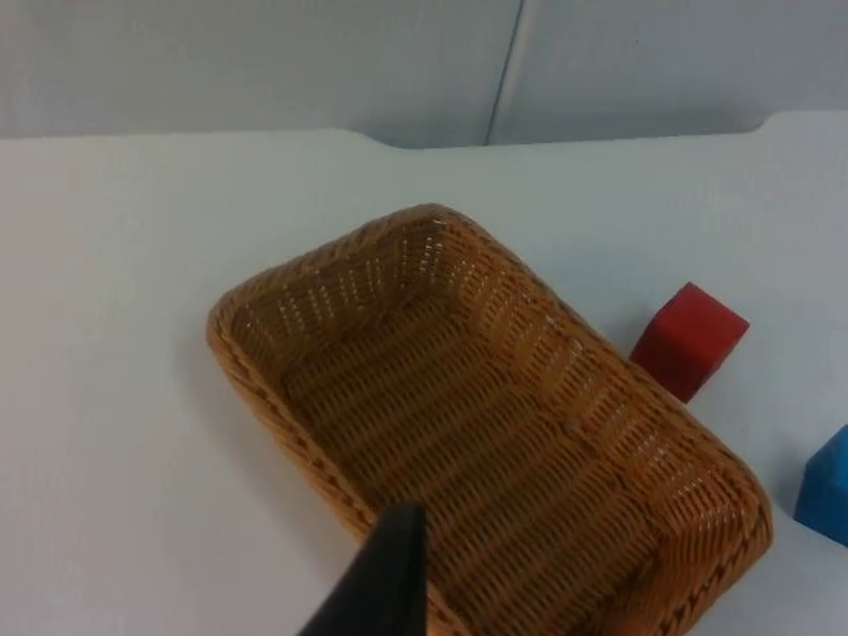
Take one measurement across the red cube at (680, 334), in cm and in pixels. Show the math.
Real size: about 5.0 cm
Opposite edges: (655, 314), (719, 365)
Size in pixels = sqrt((719 - 655)^2 + (365 - 314)^2) = 82 px
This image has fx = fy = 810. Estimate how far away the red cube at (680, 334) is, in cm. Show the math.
Distance from the camera = focal length * real size / size in pixels = 810 * 5.0 / 82 = 49.4 cm
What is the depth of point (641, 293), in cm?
61.3
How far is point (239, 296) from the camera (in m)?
0.469
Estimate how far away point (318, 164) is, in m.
0.644
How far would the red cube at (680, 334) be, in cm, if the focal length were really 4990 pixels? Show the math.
Distance from the camera = focal length * real size / size in pixels = 4990 * 5.0 / 82 = 304.3 cm
